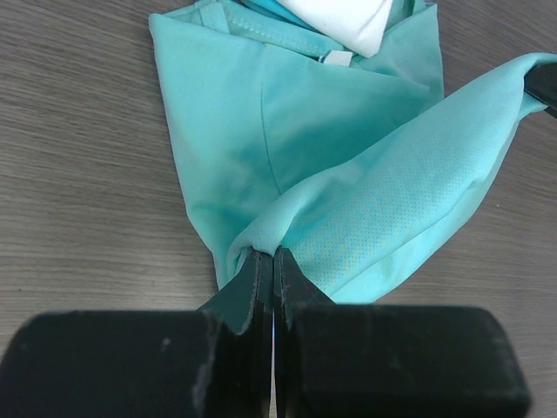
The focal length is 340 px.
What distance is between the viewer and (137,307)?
0.22 metres

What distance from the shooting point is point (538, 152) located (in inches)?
14.55

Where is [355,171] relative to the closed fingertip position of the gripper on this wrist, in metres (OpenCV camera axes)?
(0.040, -0.037, 0.015)

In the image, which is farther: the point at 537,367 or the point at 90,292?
the point at 537,367

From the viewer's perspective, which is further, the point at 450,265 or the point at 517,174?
the point at 517,174

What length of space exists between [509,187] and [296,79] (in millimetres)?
272

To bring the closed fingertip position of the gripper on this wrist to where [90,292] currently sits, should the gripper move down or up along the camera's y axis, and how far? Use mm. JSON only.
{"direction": "down", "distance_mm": 31}

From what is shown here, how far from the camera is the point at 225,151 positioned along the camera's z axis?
0.21 meters

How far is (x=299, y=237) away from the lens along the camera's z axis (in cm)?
14.9

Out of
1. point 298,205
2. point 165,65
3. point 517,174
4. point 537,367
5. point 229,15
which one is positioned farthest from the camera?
point 537,367

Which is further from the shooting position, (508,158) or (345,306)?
(508,158)

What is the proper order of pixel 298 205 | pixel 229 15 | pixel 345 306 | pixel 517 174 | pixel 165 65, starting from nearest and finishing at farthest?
pixel 345 306 < pixel 298 205 < pixel 165 65 < pixel 229 15 < pixel 517 174

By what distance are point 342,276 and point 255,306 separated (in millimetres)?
76

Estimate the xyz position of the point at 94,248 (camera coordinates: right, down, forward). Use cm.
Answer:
(-11.0, 2.2, 20.2)

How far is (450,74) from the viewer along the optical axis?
0.30 m

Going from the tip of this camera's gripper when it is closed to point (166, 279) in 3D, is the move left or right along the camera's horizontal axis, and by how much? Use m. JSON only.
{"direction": "left", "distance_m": 0.070}

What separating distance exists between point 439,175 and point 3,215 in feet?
0.73

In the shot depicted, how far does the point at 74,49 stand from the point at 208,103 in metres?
0.08

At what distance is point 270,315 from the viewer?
0.08 meters

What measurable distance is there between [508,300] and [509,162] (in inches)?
6.06

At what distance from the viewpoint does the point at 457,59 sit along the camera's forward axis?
306mm

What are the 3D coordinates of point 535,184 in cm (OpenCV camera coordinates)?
(28.4, -3.0, 37.5)

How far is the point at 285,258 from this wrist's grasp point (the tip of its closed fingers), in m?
0.03

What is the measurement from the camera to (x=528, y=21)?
1.110ft

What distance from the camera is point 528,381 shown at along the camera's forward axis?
416mm

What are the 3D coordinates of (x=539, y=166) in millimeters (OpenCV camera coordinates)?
(287, -49, 373)

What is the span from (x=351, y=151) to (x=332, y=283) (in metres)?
0.13
